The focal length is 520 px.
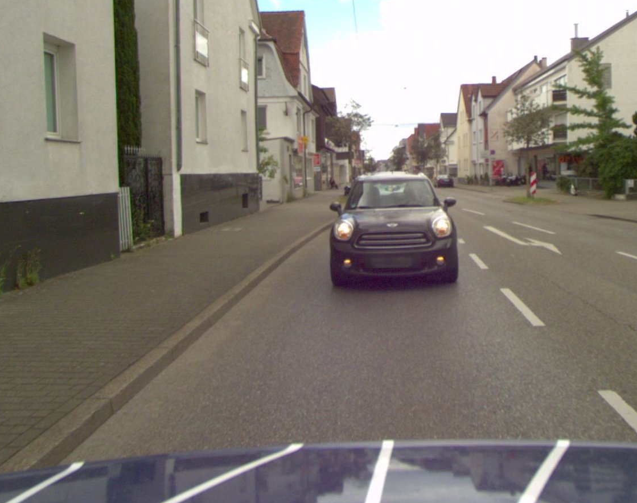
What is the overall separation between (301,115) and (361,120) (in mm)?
4776

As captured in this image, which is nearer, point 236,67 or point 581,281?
point 581,281

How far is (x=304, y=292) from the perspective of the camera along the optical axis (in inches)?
306

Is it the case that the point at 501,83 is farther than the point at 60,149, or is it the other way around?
the point at 501,83

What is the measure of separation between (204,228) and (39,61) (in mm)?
7154

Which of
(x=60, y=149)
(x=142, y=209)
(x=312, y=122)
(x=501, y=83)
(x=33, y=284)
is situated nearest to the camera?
(x=33, y=284)

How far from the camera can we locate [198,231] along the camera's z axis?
1406 centimetres

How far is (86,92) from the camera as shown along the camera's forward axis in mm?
8548

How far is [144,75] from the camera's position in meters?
11.9

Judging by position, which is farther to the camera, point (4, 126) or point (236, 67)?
point (236, 67)

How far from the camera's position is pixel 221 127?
15779mm

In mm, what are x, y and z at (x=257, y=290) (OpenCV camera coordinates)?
(-823, 530, 7851)

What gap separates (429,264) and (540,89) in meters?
39.8

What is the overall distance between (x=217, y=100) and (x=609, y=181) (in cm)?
1808

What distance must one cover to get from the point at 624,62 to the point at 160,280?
3603 centimetres

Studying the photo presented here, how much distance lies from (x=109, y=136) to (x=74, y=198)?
1.50 metres

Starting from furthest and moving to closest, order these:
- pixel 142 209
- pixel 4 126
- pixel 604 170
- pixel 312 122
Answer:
pixel 312 122 → pixel 604 170 → pixel 142 209 → pixel 4 126

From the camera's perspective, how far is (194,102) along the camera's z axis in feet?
44.9

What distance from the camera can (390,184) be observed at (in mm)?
8190

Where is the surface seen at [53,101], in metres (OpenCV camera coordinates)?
(-3.93, -2.31, 8.25)

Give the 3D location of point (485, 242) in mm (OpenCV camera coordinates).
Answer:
(3839, -194, 11420)

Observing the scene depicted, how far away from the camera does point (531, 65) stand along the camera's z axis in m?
46.1

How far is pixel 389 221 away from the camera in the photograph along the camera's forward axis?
23.8 ft
